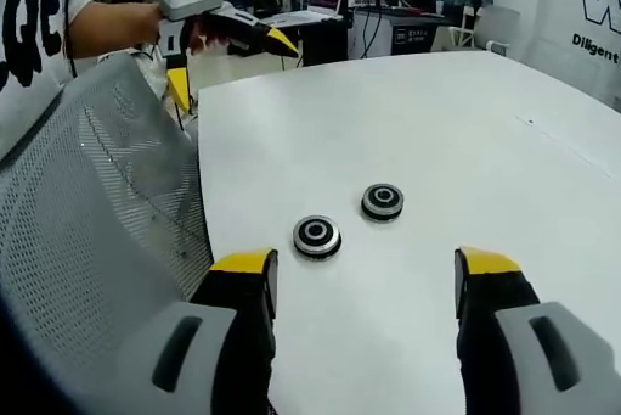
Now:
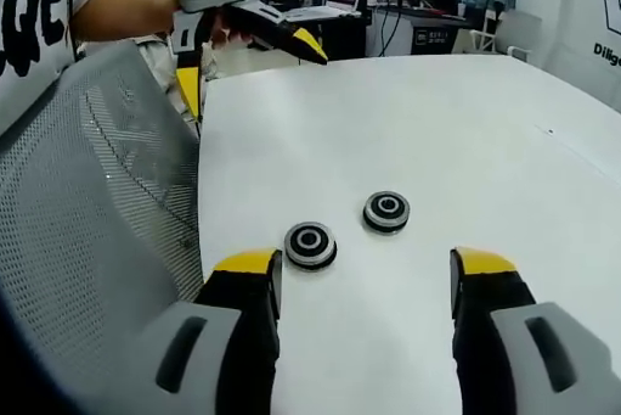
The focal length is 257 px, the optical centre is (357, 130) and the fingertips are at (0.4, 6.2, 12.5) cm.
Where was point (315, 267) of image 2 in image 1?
[321, 256]
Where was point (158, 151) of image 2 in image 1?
[157, 160]
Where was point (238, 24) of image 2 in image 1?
[215, 30]
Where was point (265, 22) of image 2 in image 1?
[240, 25]
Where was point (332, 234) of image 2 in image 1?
[336, 225]
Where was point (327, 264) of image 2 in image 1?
[333, 253]
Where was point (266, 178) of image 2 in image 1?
[265, 178]
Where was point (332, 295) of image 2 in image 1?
[334, 285]
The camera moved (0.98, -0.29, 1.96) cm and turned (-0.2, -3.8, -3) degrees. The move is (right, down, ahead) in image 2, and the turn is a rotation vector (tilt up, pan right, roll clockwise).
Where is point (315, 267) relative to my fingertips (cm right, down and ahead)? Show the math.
In image 1: (321, 256)
Lens distortion: noticeable, but triangulation still works here
With the camera's turn undone = (321, 256) rotated by (0.2, 3.8, 3) degrees = (332, 252)
Shift in x = 332 − 315 = 17 px
Pixels from centre = 332 − 357 = -25 px
Depth = (focal length × move right − pixels from centre × move ahead) / shift = (257 × 0.98 − (-25) × 1.96) / 17 = (251.86 − (-49)) / 17 = 300.86 / 17 = 17.7 cm
Right of the camera ≈ -3.3 cm
Down from the camera ≈ 10.6 cm
Offset = (right, down, depth) − fingertips = (-3.3, 10.6, 17.7) − (0.4, 6.2, 12.5) = (-3.7, 4.4, 5.2) cm
Between the fingers? no
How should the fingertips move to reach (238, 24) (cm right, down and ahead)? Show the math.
In image 1: (215, 30)
Lens distortion: too large to triangulate
Depth by eye ≈ 25.1 cm
Right of the camera ≈ -13.5 cm
Down from the camera ≈ -11.9 cm
Offset = (right, down, depth) − fingertips = (-13.5, -11.9, 25.1) − (0.4, 6.2, 12.5) = (-13.9, -18.1, 12.6) cm
Between the fingers? no
